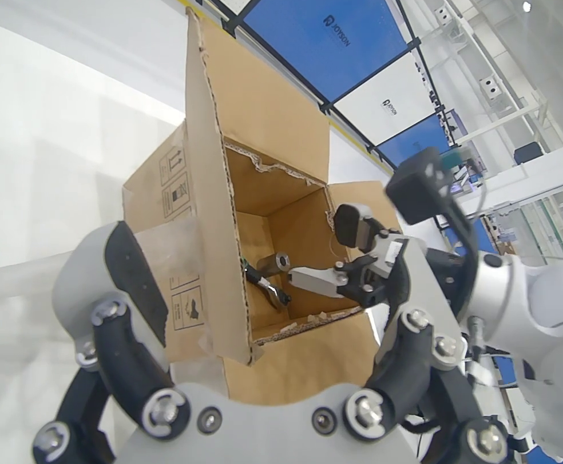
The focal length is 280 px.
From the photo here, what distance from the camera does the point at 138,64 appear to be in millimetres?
1314

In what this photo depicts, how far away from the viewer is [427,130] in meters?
4.073

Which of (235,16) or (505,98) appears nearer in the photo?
(235,16)

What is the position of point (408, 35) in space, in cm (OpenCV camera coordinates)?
(119.3, -185.3, 251.0)

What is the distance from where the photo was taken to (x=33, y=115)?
0.993ft

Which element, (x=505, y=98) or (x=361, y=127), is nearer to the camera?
(x=361, y=127)

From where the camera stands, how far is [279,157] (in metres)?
0.396

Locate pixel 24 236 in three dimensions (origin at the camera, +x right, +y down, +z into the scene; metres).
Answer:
(-0.267, 0.005, 0.261)

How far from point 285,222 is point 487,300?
375 mm

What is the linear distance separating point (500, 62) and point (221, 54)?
26.837 ft

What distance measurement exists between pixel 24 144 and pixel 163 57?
5.037 feet

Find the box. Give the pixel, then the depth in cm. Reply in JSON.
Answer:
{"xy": [272, 115], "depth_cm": 38.3}

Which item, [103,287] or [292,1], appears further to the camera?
[292,1]

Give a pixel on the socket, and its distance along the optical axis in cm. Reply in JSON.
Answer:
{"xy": [274, 264], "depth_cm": 49.2}

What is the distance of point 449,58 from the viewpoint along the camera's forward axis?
5.474 metres

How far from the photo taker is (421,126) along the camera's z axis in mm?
3936

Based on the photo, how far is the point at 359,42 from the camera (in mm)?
2490

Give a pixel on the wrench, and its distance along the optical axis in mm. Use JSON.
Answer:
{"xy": [270, 289], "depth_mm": 491}

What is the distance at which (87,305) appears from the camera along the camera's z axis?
0.073 metres

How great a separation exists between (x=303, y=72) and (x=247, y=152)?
2.790 metres
